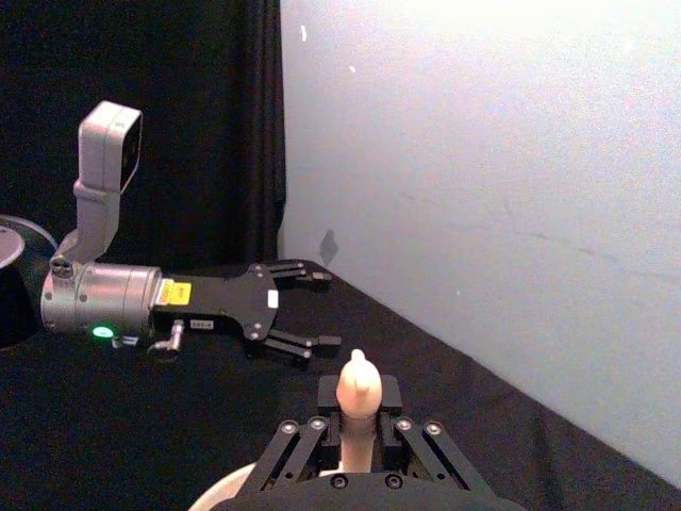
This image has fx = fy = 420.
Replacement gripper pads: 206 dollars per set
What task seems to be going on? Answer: A gripper holding a pale object
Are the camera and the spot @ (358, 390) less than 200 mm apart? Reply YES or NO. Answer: YES
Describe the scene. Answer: A black gripper in the foreground holds a pale, smooth object with a rounded, knobbed top. To the left, a silver robot arm with an open black gripper reaches over a dark cloth surface. A black curtain hangs behind, and a plain light-coloured wall or panel runs along the right.
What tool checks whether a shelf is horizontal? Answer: A spirit level
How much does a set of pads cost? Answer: 206 dollars
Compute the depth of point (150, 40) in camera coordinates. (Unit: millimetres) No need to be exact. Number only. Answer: 815
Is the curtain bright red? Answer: No, the curtain is black.
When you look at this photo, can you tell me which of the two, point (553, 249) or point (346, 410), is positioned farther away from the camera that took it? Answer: point (553, 249)
